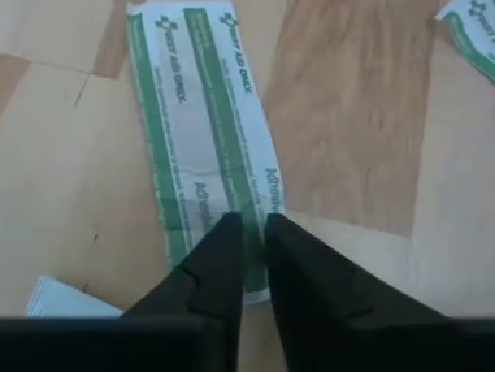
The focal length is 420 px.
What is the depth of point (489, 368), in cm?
3.6
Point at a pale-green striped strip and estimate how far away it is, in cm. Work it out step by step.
Location: (203, 145)
Endpoints: (151, 161), (271, 139)
Apparent size = √((271 - 151)² + (161 - 139)²) = 122 px
Actual size ≈ 3.4 cm
Distance = focal length · actual size / apparent size = 420 · 3.4 / 122 = 11.7 cm
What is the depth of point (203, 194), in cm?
11.4
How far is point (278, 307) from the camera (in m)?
0.09
